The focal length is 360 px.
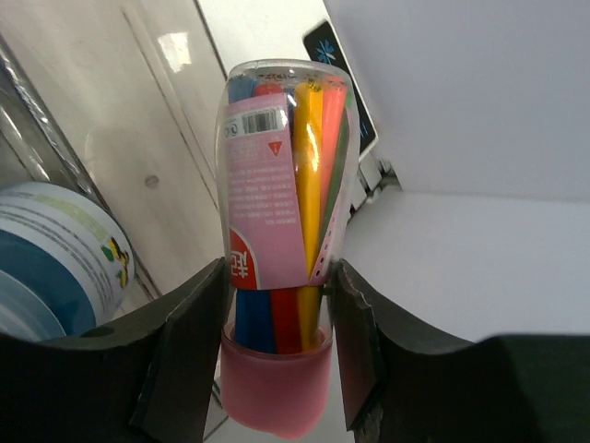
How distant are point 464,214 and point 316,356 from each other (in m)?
0.239

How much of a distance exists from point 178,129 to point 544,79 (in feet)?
0.764

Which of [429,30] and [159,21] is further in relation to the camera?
[429,30]

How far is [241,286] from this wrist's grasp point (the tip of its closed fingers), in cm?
2.7

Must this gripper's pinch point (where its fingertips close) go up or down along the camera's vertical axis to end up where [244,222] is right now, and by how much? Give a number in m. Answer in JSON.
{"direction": "up", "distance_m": 0.018}

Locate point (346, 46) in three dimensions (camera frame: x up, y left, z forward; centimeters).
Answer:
(15.2, -4.3, 30.3)

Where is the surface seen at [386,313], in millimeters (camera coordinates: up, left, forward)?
(-21, -23, 90)

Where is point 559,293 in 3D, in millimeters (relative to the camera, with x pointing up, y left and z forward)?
(-42, -166, 224)

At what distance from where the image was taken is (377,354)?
0.070m

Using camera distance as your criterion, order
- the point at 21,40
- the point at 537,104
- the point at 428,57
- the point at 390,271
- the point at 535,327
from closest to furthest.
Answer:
the point at 21,40 < the point at 535,327 < the point at 537,104 < the point at 428,57 < the point at 390,271

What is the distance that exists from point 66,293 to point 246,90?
0.085m

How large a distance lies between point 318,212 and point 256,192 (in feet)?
0.071

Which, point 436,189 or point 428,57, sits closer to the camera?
point 428,57

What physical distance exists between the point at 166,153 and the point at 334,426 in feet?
0.655

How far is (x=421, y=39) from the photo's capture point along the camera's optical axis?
0.851 feet

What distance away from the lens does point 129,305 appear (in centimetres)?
21.1

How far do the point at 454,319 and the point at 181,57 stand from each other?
24.4 cm

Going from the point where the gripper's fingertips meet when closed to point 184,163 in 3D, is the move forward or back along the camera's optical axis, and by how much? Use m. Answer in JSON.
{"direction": "forward", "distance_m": 0.073}

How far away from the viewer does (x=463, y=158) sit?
12.16 inches

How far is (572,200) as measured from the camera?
10.65 inches

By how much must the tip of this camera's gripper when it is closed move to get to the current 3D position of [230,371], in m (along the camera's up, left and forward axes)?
(-0.036, 0.017, -0.018)

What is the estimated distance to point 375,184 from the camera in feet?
1.228

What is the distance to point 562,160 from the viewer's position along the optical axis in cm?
25.6

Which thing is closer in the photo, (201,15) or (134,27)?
(134,27)

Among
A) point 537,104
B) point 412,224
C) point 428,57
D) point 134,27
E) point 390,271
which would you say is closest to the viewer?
point 134,27

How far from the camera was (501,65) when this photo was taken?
23.8cm

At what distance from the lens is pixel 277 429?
13.1 centimetres
